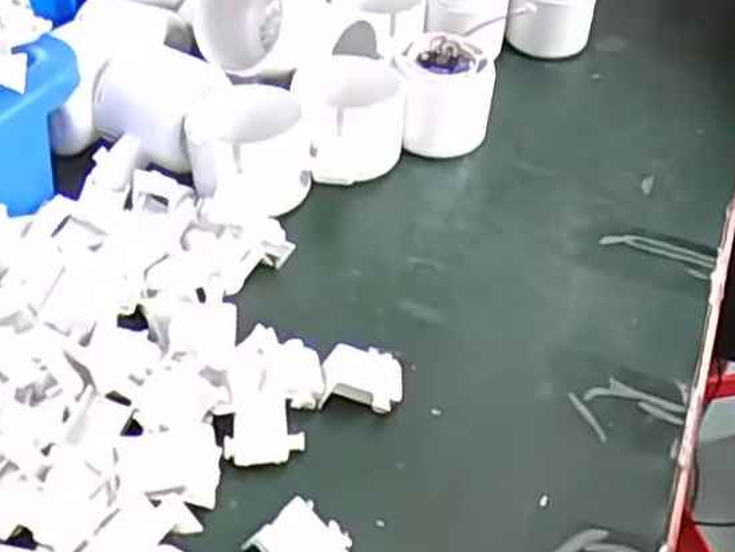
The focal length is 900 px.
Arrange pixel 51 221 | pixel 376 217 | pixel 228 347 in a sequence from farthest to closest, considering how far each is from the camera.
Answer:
pixel 376 217 > pixel 51 221 > pixel 228 347

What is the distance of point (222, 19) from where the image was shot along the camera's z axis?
489mm

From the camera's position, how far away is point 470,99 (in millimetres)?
488

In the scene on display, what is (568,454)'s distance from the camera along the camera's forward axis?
0.35 metres

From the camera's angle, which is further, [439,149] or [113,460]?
[439,149]

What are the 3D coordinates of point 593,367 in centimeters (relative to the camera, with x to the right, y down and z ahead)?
(9.9, 4.0, 38.9)

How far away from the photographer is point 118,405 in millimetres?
354

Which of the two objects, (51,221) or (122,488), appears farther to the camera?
(51,221)

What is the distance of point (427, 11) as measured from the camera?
0.55 meters

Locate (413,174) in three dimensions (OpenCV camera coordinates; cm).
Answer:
(2.5, -5.5, 48.8)

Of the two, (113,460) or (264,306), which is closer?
(113,460)

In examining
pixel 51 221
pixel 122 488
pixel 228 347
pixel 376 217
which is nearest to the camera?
pixel 122 488

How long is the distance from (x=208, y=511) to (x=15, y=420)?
0.07 meters

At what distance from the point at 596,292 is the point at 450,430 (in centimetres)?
11.0

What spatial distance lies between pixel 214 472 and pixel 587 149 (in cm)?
29.6

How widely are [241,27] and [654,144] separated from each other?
0.25 m

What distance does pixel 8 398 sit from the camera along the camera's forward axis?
33.5cm

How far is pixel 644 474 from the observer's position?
347 mm

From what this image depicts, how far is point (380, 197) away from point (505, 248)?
2.82 inches

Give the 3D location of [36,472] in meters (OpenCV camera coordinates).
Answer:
(-0.111, 0.066, 0.317)

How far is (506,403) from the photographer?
14.80 inches

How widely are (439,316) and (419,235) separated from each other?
0.06 metres

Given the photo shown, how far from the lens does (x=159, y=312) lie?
0.38 metres
